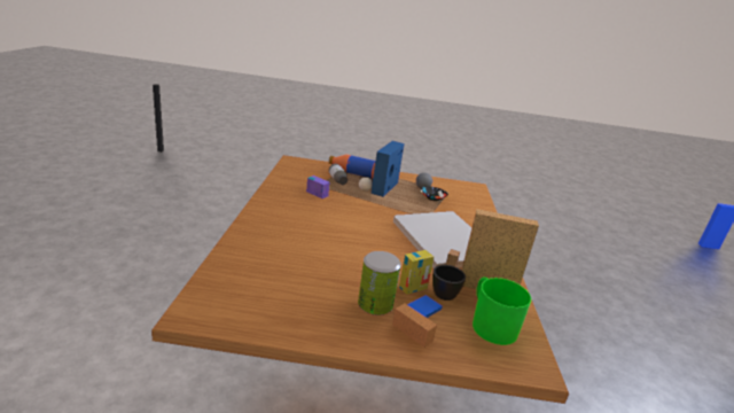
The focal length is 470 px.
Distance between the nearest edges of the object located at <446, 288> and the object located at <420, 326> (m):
0.109 meters
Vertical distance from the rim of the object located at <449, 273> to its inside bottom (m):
0.049 meters
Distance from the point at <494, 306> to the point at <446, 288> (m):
0.133 meters
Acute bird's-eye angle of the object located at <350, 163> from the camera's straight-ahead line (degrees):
76 degrees
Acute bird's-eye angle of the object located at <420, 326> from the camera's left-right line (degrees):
44 degrees
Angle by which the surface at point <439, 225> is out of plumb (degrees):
90 degrees
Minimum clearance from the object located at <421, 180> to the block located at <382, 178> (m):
0.057 meters
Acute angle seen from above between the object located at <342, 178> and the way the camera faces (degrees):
24 degrees
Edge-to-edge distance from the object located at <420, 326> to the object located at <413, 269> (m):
0.086 meters
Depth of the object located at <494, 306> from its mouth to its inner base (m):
0.087 meters
